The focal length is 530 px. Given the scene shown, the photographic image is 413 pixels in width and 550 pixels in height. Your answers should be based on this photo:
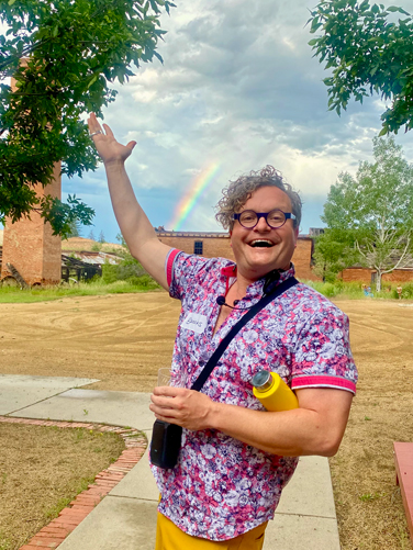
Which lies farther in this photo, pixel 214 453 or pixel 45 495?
pixel 45 495

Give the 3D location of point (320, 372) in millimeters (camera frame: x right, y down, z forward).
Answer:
(304, 262, 1426)

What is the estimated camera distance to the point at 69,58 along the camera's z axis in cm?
433

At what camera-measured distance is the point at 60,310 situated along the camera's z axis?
69.1ft

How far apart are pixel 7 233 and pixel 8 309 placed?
12.5 m

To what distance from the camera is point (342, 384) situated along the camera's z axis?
1418mm

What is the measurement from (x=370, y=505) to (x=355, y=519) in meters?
0.31

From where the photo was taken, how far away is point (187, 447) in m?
1.63

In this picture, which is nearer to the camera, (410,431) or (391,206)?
(410,431)

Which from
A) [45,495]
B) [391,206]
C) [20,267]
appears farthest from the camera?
[391,206]

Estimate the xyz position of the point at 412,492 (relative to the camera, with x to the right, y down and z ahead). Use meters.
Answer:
(1.43, 1.51, 3.67)

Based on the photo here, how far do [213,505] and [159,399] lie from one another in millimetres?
369

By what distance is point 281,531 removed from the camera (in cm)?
355

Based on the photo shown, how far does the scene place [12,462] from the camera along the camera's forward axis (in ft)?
15.2

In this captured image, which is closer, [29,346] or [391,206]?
[29,346]

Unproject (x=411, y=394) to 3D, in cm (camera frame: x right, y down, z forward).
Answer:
(324, 190, 843)

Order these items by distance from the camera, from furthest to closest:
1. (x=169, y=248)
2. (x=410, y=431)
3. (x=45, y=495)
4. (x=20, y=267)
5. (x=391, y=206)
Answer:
1. (x=391, y=206)
2. (x=20, y=267)
3. (x=410, y=431)
4. (x=45, y=495)
5. (x=169, y=248)

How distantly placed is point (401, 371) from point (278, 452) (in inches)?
390

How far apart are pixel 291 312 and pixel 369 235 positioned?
41499 mm

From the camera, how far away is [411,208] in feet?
130

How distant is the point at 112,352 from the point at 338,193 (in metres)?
33.8

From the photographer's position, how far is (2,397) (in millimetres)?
7028

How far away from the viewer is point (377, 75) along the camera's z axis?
194 inches
